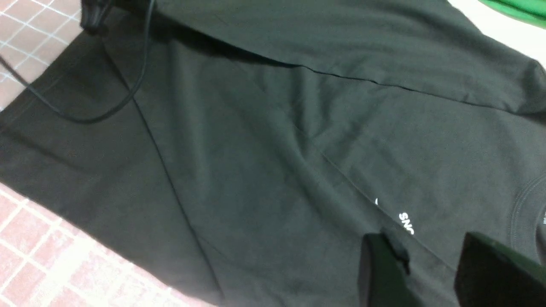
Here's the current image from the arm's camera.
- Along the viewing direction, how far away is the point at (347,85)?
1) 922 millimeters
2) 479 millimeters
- 2)
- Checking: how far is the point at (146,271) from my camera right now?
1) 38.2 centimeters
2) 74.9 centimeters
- 1)
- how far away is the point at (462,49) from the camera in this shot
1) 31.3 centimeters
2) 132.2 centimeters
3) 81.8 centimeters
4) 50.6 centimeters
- 4)
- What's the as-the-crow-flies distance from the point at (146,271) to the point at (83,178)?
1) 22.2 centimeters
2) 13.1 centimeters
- 2)
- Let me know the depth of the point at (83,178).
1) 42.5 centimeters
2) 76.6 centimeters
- 1)
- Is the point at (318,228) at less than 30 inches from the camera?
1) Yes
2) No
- 1)
